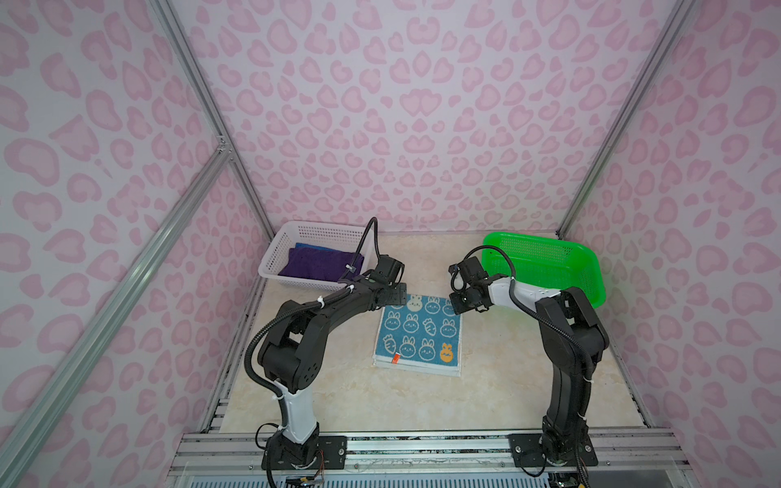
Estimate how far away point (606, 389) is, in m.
0.85
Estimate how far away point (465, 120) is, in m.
0.93
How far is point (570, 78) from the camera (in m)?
0.84
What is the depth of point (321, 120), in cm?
92.3
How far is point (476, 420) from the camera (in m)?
0.80
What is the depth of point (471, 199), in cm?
115.0
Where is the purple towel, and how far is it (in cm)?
(303, 263), 108.4 cm
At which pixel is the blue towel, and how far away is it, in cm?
(298, 245), 116.8 cm
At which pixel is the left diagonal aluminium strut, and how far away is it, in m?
(97, 334), 0.529 m
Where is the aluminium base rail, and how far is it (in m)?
(190, 452), 0.767 m
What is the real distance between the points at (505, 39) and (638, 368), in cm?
98.3
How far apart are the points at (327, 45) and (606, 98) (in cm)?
78.9
